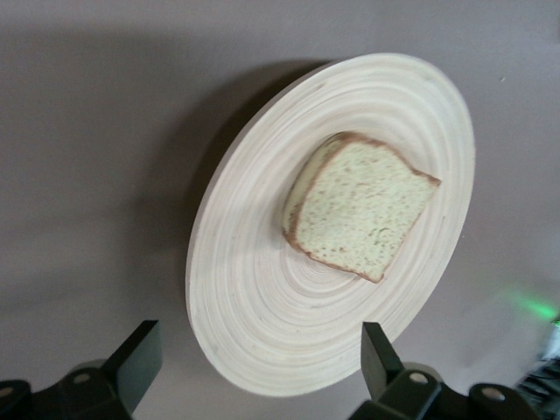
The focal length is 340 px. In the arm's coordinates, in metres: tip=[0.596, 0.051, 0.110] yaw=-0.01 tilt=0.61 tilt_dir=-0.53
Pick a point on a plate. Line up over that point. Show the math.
Plate: at (276, 317)
Where the gripper would land: (207, 273)
Gap right in the picture ≈ 0.064 m
Gap up in the picture ≈ -0.076 m
Picture right, in the arm's axes = (cos(yaw), sin(yaw)) = (cos(-0.01), sin(-0.01)) = (1.000, -0.010)
Picture up, in the arm's axes = (-sin(yaw), cos(yaw)) = (0.010, 1.000)
Move = gap right × picture right + gap up × picture up = 0.064 × (1.000, -0.010) + (-0.076) × (0.010, 1.000) = (0.063, -0.077) m
New position = tip + move = (0.596, 0.051) + (0.063, -0.077) = (0.659, -0.026) m
Distance to move = √(0.063² + (-0.077)²) = 0.099 m
Lined up already (within 0.02 m)? 0.099 ≥ 0.02, so no
